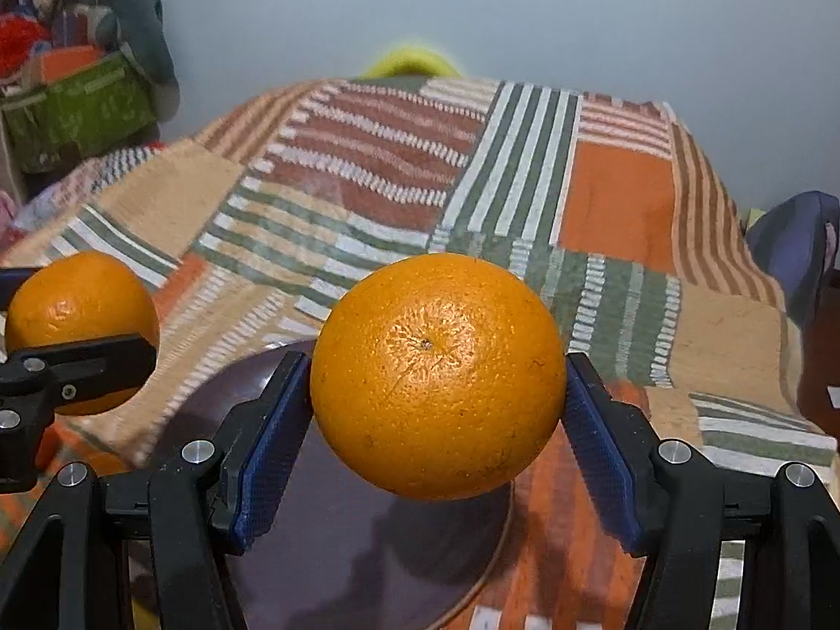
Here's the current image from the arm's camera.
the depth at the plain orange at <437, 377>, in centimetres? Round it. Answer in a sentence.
Seen from the camera, the plain orange at <437, 377> lies at a depth of 9 cm.
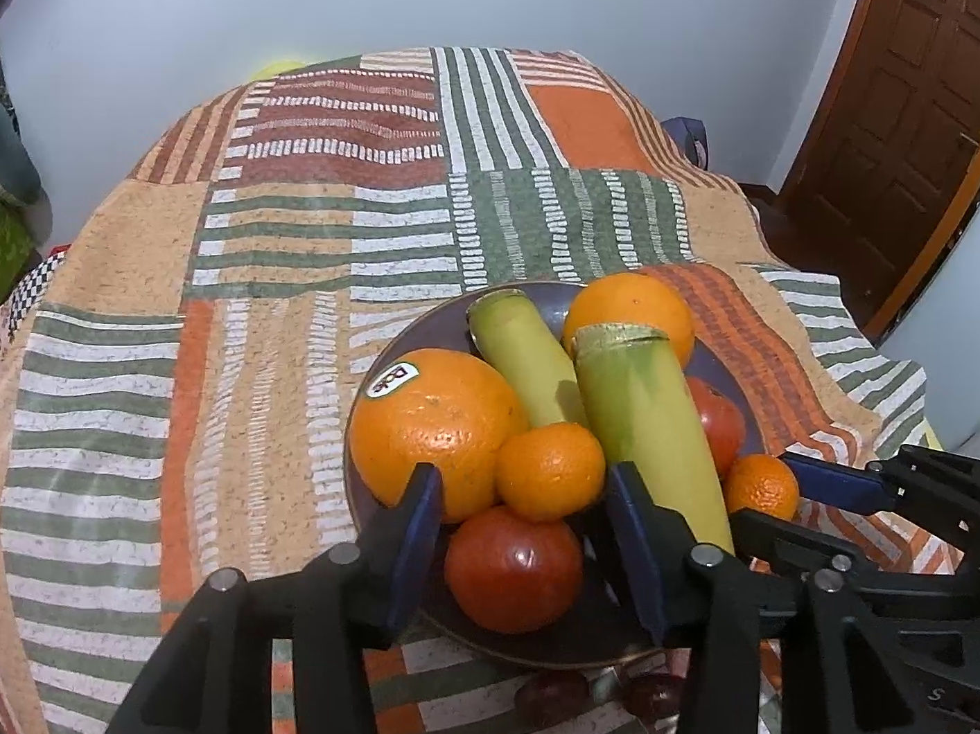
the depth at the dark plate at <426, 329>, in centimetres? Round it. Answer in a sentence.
Seen from the camera, the dark plate at <426, 329> lies at a depth of 21 cm.
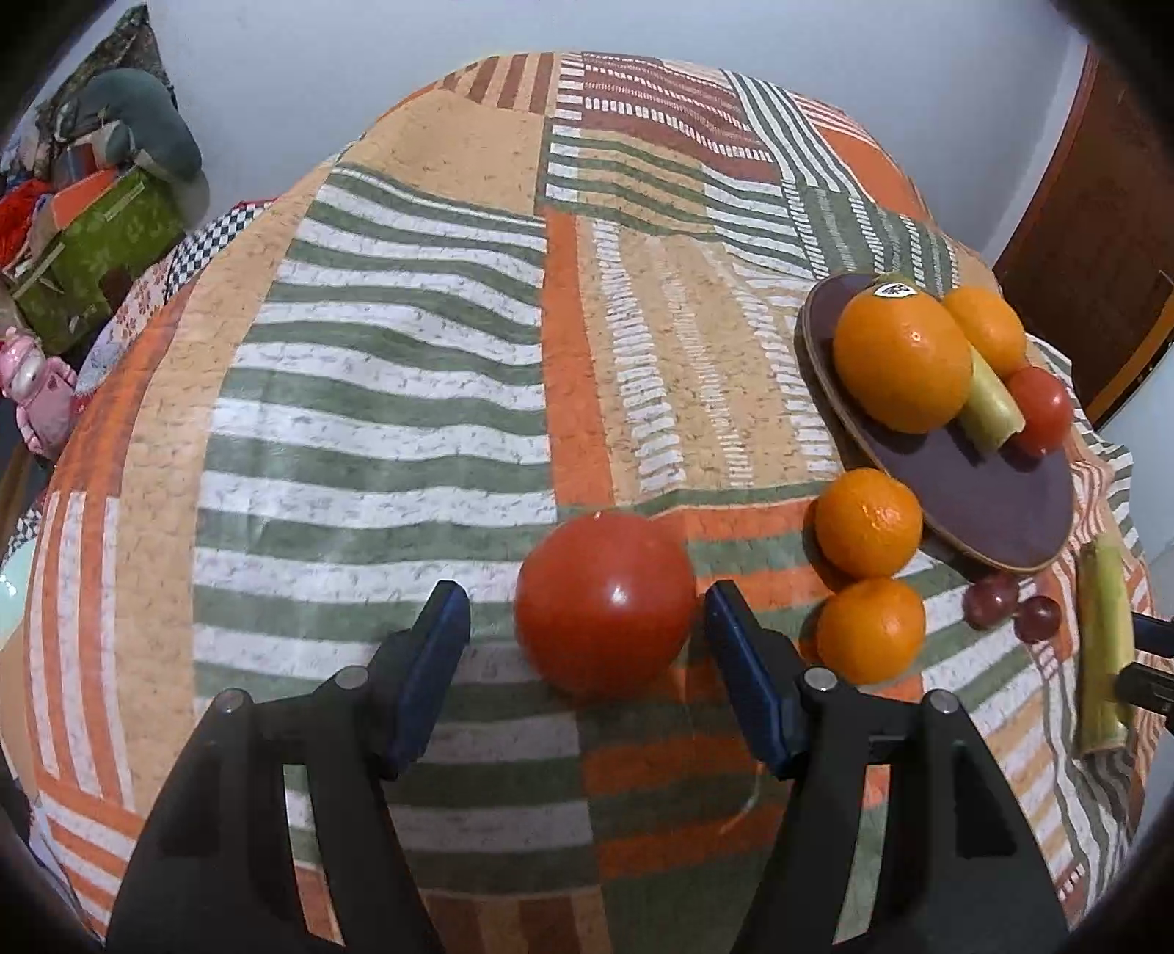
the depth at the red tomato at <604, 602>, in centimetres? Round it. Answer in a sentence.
Seen from the camera, the red tomato at <604, 602> lies at a depth of 9 cm.
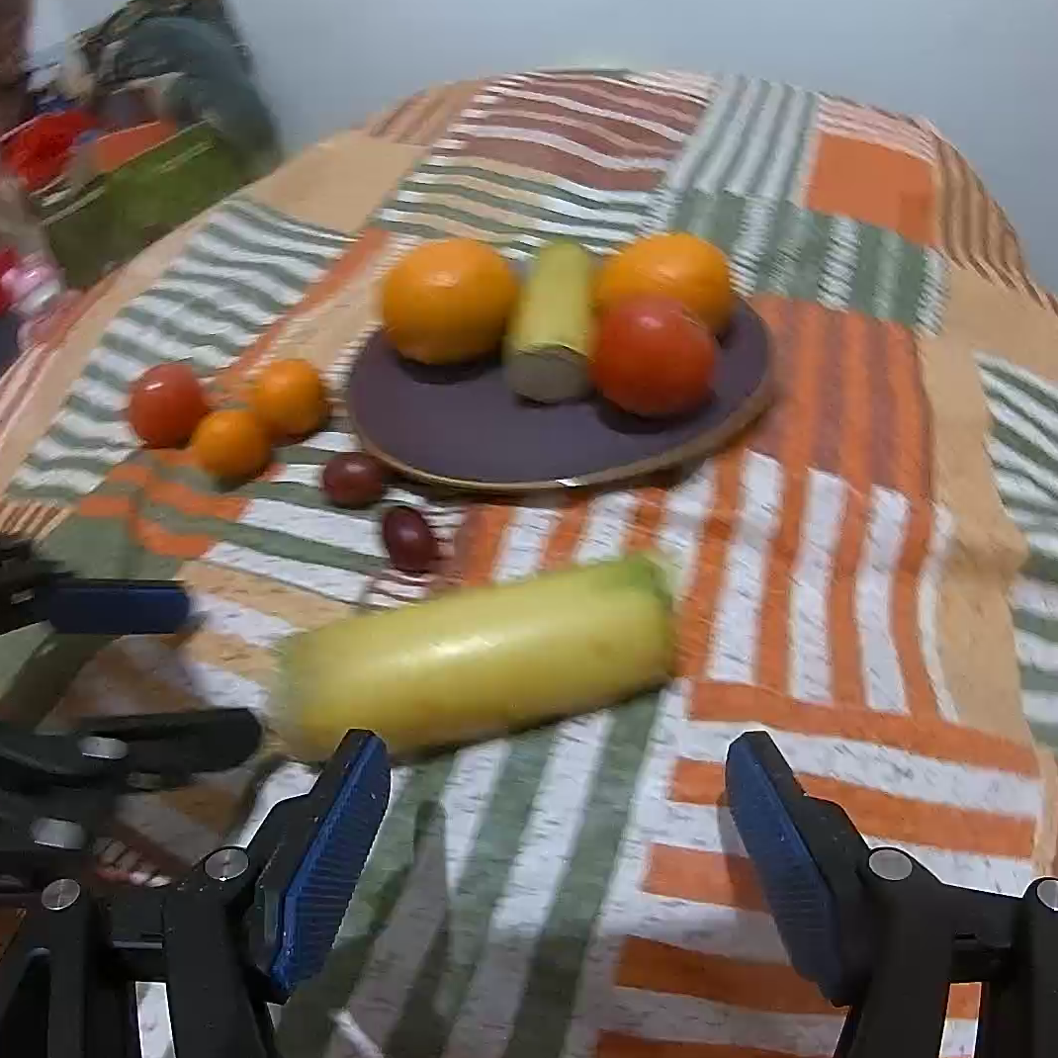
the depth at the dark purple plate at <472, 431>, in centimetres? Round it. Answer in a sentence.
Seen from the camera, the dark purple plate at <472, 431> lies at a depth of 24 cm.
